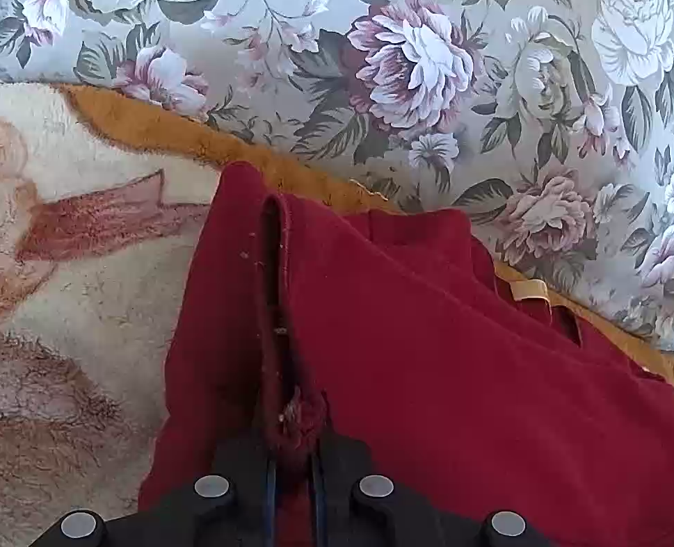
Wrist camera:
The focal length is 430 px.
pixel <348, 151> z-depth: 25.9 cm.
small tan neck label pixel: <531, 288>
